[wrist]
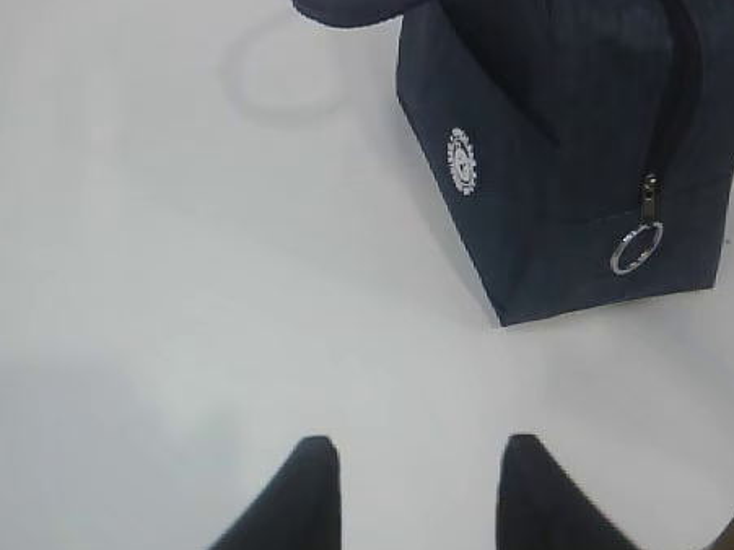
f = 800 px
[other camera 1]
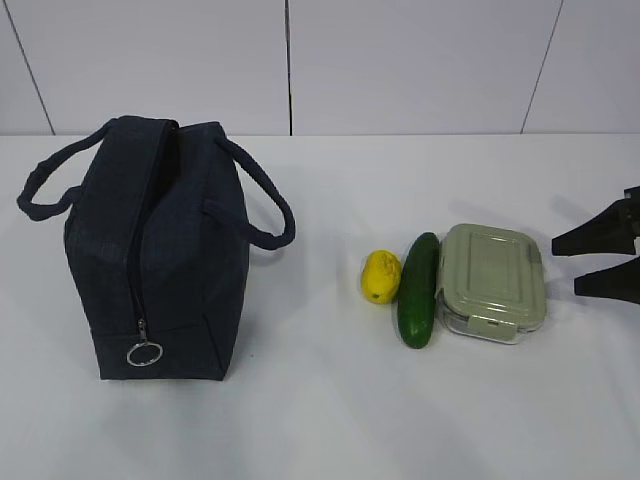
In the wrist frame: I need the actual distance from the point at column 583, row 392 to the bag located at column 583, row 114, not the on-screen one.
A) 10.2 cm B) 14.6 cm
B)
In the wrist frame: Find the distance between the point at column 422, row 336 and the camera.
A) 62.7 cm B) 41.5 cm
B)
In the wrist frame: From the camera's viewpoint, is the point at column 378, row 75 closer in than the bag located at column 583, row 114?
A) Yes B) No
B)
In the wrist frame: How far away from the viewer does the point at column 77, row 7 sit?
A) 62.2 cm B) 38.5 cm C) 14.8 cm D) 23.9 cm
A)
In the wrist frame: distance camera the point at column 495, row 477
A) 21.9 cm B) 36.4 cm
B)
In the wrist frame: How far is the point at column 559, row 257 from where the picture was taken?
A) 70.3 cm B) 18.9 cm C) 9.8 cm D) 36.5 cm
D)
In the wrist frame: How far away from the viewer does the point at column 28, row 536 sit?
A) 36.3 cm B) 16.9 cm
A)
